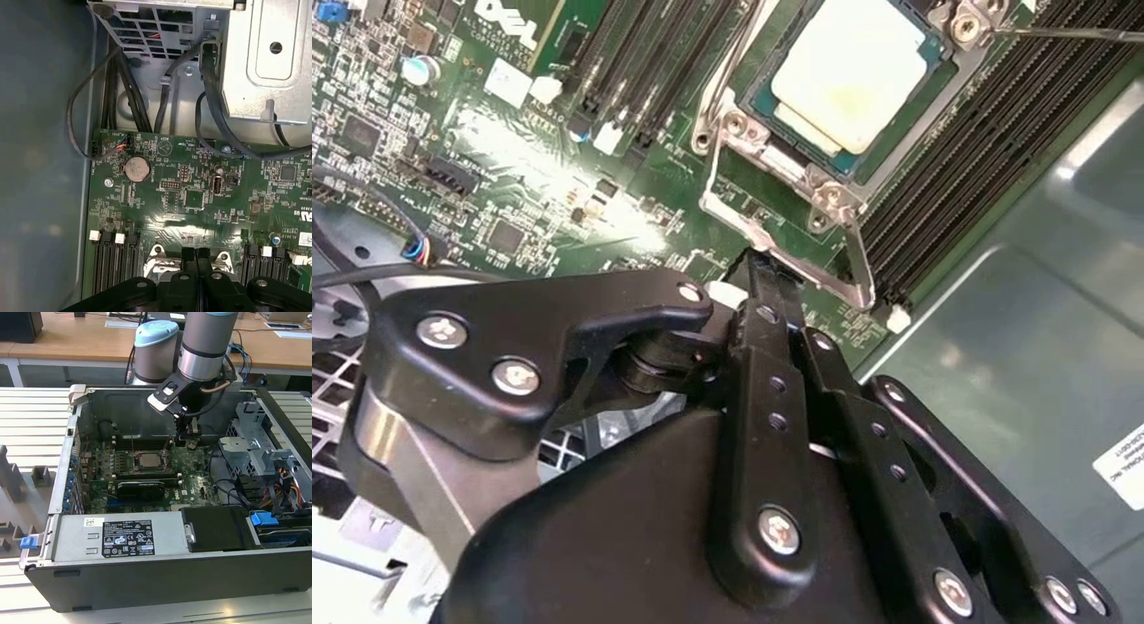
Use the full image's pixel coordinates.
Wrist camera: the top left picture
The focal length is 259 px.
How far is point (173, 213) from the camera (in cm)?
21.5
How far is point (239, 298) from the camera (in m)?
0.091
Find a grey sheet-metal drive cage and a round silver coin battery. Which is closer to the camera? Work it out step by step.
Grey sheet-metal drive cage: at (273, 58), depth ≈ 12.5 cm
Round silver coin battery: at (137, 168), depth ≈ 20.8 cm
Compare the depths: 12.5 < 20.8
Answer: grey sheet-metal drive cage
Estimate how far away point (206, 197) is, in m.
0.213
